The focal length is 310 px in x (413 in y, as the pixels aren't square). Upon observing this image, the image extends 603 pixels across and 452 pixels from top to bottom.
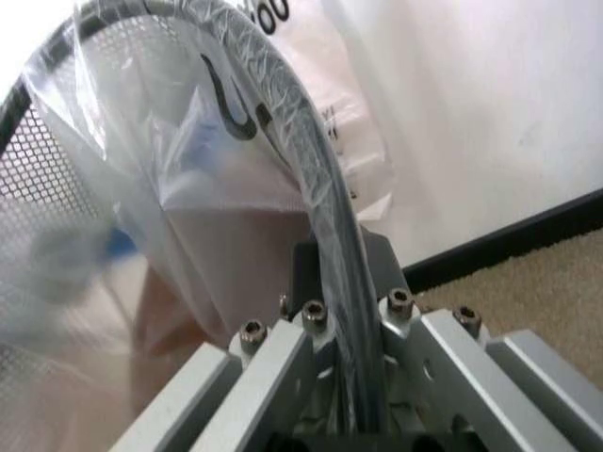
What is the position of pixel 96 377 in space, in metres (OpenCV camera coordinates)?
(-0.125, 0.069, 0.187)

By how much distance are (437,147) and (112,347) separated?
1.472 ft

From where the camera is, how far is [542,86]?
40.2 cm

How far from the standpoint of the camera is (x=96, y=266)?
0.183 metres

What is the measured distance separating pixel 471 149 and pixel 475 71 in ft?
0.279

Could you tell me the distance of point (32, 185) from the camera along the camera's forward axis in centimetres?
16.2

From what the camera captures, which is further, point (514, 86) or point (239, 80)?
point (514, 86)

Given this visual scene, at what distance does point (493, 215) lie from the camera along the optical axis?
487mm

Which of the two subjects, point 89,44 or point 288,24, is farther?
point 288,24

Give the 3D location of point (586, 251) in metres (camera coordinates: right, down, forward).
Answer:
(0.429, 0.026, 0.451)

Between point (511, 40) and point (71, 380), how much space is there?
20.54 inches

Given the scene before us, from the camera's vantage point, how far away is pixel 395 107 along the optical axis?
0.448m

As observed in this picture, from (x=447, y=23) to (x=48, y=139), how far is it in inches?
17.01

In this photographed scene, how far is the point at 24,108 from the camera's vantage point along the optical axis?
150mm

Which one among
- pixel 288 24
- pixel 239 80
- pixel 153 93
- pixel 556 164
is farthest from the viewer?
pixel 556 164

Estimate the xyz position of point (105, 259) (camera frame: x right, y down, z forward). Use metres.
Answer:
(-0.118, 0.014, 0.184)

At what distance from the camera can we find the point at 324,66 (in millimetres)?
375

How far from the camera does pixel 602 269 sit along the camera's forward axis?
427 mm

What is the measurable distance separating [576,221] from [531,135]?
0.136 metres

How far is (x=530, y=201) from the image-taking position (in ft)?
1.536

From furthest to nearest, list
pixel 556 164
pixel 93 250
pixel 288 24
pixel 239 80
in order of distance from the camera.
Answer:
pixel 556 164 → pixel 288 24 → pixel 93 250 → pixel 239 80

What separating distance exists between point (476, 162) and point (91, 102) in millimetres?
483
